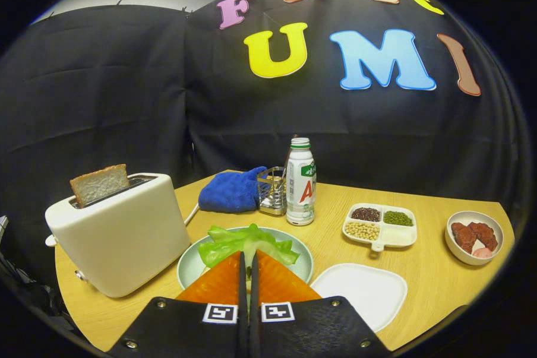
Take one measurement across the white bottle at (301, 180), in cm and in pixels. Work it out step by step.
Physical size ~ 6.1 cm
Edges: (286, 180), (316, 180)
Size in pixels = 316 - 286 = 30 px
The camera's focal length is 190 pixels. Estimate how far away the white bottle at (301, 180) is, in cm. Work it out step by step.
Depth = focal length * physical size / size in pixels = 190 * 6.1 / 30 = 38.6 cm
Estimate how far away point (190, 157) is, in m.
1.185
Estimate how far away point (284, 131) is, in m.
0.758
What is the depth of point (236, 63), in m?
0.779
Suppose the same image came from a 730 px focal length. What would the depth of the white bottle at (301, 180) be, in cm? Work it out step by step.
Depth = focal length * physical size / size in pixels = 730 * 6.1 / 30 = 148.4 cm
